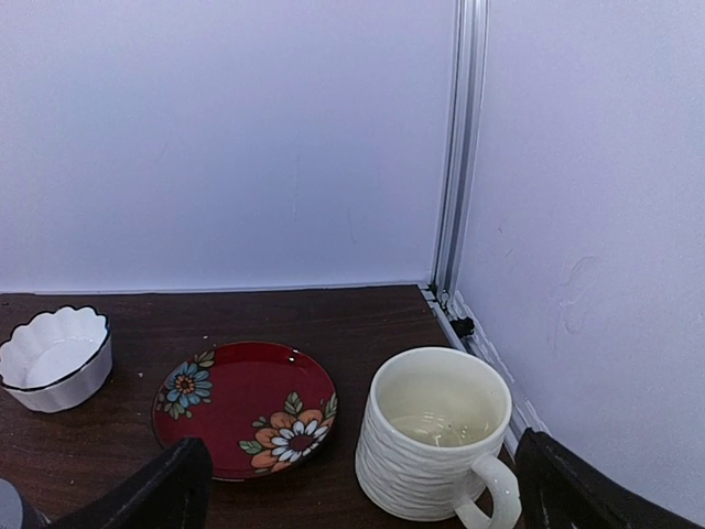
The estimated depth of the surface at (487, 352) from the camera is 0.444 m.
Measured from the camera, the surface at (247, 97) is 0.410 m away.
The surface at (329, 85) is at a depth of 0.420 m.
